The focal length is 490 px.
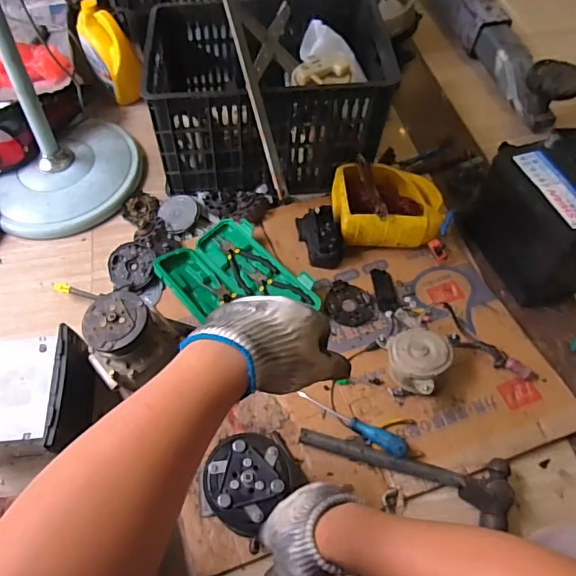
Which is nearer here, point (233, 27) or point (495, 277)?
point (233, 27)

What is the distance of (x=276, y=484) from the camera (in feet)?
2.014

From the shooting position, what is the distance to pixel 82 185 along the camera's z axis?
44.34 inches

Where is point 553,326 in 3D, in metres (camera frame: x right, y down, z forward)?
(0.506, 0.076, 1.019)

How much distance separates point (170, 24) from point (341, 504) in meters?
1.119

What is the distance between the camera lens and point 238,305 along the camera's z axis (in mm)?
398

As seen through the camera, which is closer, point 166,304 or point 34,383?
point 34,383

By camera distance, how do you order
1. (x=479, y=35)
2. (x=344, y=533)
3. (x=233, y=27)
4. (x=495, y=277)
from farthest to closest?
(x=479, y=35), (x=495, y=277), (x=233, y=27), (x=344, y=533)

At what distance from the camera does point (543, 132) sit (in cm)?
129.0

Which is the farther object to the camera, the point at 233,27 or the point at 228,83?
the point at 228,83

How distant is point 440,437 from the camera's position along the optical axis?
0.869 m

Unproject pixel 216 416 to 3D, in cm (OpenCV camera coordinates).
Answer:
(-4.9, 8.6, 32.2)

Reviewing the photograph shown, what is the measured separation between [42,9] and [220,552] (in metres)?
1.533

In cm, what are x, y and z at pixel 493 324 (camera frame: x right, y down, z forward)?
(38.8, 7.0, 99.7)

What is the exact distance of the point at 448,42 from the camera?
152.0cm

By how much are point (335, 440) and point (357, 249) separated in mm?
417

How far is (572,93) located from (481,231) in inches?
15.20

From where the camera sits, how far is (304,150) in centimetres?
108.2

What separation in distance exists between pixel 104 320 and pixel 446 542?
55.4cm

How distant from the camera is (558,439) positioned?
89.2 centimetres

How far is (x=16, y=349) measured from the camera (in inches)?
31.69

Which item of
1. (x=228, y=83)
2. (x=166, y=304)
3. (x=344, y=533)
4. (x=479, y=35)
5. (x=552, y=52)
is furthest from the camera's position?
(x=552, y=52)

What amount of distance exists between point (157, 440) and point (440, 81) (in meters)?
1.469
